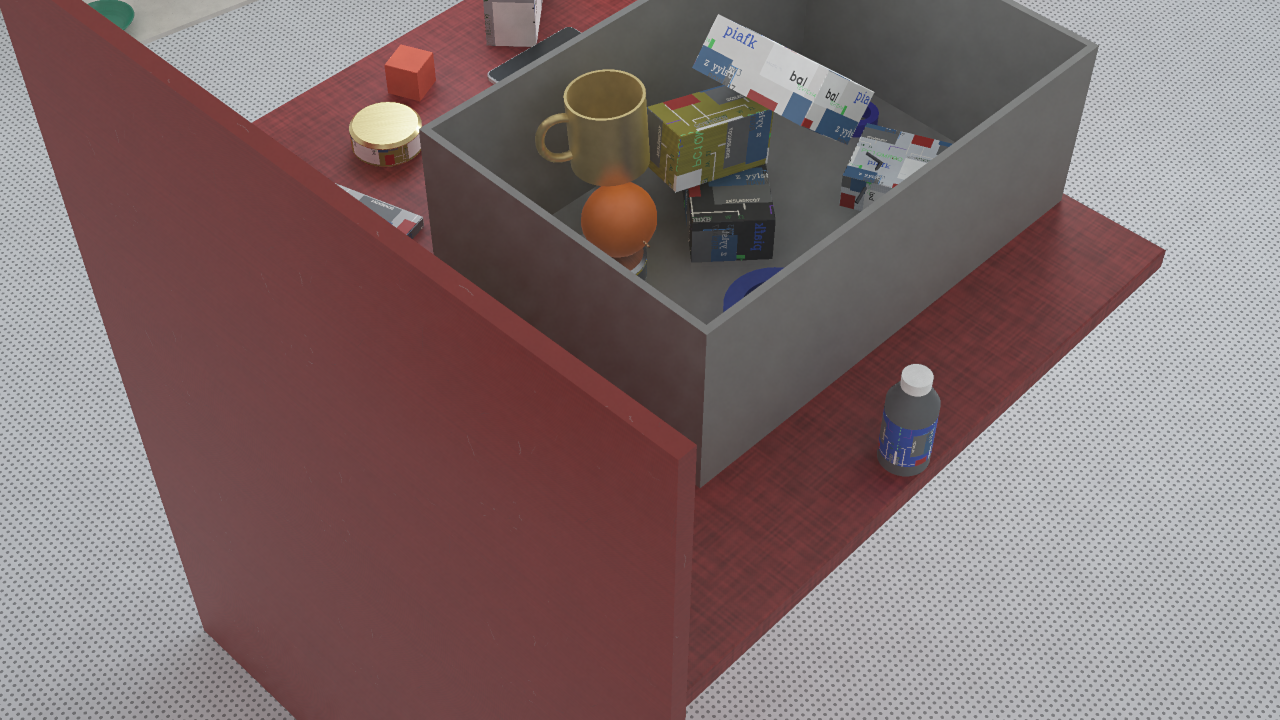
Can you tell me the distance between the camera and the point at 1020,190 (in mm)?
1885

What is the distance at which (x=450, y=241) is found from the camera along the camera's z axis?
1.814 metres

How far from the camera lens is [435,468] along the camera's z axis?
159.5 centimetres

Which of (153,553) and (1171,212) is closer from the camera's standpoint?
(153,553)

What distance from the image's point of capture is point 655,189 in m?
1.995

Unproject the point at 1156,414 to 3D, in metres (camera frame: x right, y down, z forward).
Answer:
(0.858, 0.090, 2.867)

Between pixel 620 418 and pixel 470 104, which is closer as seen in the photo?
pixel 620 418

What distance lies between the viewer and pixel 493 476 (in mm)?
1512

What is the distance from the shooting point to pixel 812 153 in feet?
6.689

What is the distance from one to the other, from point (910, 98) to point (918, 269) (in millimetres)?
349

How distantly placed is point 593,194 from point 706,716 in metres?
0.955

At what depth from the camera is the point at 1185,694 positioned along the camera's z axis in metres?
2.504

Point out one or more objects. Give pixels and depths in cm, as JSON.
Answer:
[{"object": "box", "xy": [707, 136], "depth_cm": 184.8}]

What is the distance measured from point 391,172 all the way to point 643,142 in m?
0.360

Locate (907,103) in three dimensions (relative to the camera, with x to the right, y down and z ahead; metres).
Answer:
(0.322, -0.309, 2.078)

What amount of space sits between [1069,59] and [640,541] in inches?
30.55

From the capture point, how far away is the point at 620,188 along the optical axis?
1821 mm

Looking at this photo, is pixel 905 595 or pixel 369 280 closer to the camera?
pixel 369 280
